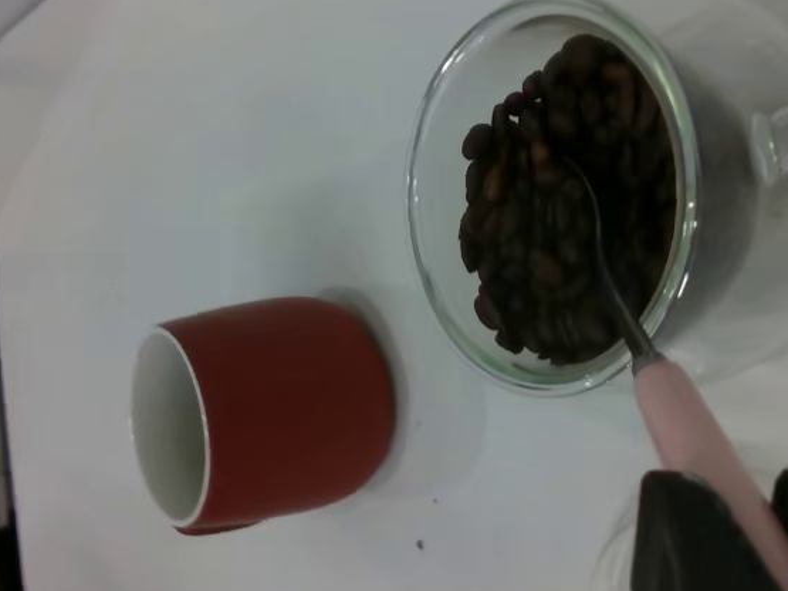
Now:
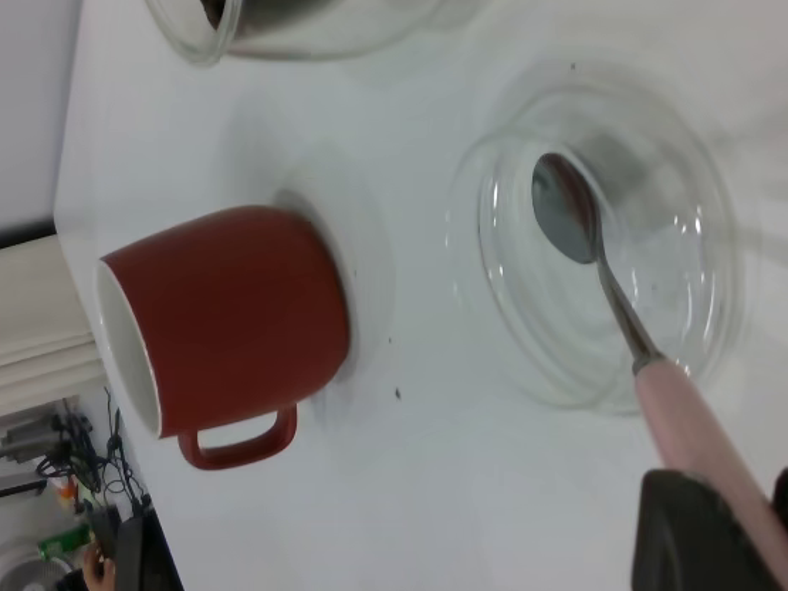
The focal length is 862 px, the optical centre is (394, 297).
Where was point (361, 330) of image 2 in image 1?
[400, 467]
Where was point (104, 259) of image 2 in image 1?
[181, 338]
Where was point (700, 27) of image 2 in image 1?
out of view
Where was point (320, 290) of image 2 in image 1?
[379, 424]
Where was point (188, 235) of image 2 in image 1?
[269, 332]
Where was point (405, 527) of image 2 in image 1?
out of view
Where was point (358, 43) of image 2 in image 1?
hidden
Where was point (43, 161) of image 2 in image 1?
[3, 16]
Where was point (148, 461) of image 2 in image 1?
[15, 358]
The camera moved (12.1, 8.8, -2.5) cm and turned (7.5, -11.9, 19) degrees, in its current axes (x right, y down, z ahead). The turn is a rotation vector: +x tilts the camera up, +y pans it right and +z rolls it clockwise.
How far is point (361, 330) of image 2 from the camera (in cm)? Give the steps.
Same point in image 1: (400, 467)
Lens distortion: small
Corrected for the turn = (400, 467) rotated by (-7.5, 11.9, -19) degrees = (661, 551)
Disparity in x = 661 − 361 = 300 px
Pixels from centre = 661 − 394 = 267 px
Depth = (focal length × move right − pixels from centre × move ahead) / disparity = (862 × 12.1 − 267 × (-2.5)) / 300 = (10430.2 − (-667.5)) / 300 = 11097.7 / 300 = 37.0 cm
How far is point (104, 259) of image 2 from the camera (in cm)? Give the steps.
Same point in image 1: (181, 338)
Lens distortion: small
Corrected for the turn = (181, 338) rotated by (-7.5, 11.9, -19) degrees = (402, 486)
Disparity in x = 402 − 104 = 298 px
Pixels from centre = 402 − 394 = 8 px
Depth = (focal length × move right − pixels from centre × move ahead) / disparity = (862 × 12.1 − 8 × (-2.5)) / 298 = (10430.2 − (-20)) / 298 = 10450.2 / 298 = 35.1 cm
